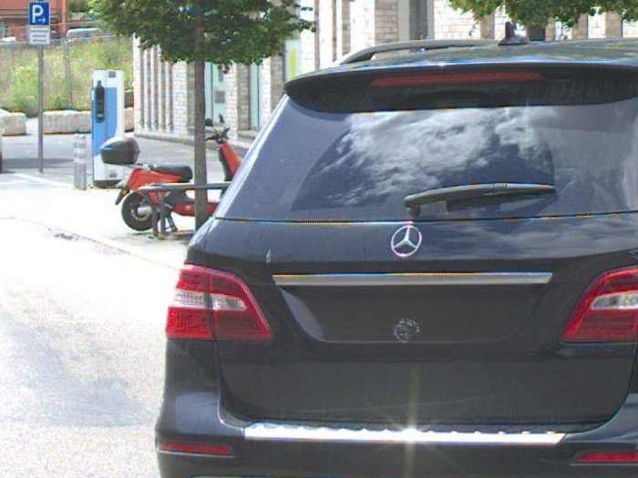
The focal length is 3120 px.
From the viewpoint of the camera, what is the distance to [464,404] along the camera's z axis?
26.6 ft

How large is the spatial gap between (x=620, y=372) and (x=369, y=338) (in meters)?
0.73

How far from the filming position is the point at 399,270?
8.23m

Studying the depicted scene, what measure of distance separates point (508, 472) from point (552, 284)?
1.61 feet

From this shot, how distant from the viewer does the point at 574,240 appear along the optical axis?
315 inches

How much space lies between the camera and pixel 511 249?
8067 millimetres

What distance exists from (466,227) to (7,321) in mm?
14414

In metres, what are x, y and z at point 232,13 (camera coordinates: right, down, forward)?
(-0.95, -2.48, 34.45)

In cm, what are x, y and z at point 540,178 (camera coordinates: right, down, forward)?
(62, -17, 882)

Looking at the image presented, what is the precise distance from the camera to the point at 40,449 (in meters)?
14.4

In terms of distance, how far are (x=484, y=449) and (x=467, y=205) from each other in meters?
0.63

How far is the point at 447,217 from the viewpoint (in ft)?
26.8

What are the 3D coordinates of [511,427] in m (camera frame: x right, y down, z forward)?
(0.50, 0.49, 8.11)

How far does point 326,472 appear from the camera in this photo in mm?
8235

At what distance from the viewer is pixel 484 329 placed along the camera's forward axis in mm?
8157

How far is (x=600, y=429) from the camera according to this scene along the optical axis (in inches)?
316

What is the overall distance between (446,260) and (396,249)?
249mm
